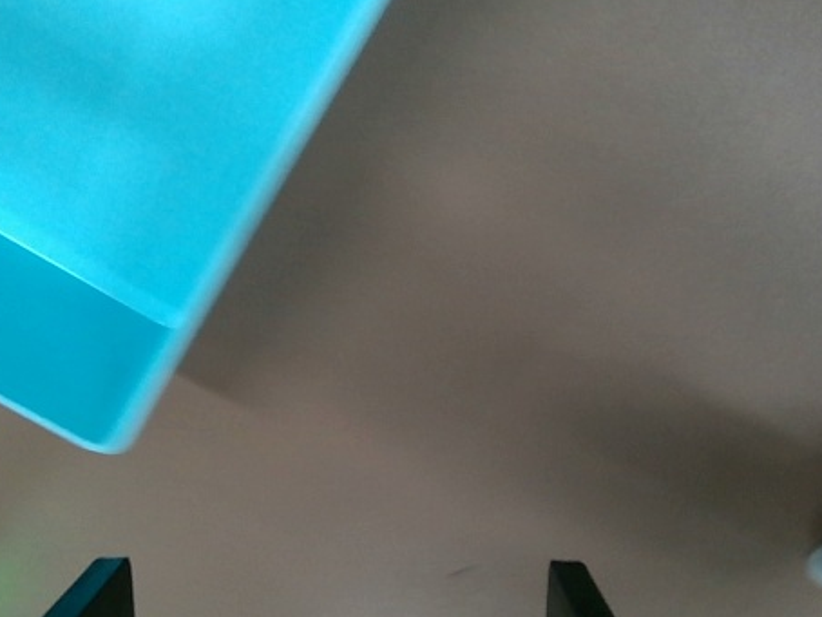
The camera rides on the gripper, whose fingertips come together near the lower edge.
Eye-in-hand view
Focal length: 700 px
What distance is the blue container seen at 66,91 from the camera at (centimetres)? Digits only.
34.2
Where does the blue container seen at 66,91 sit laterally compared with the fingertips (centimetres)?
14.6 left
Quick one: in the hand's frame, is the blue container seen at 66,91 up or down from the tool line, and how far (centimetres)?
16.6 up
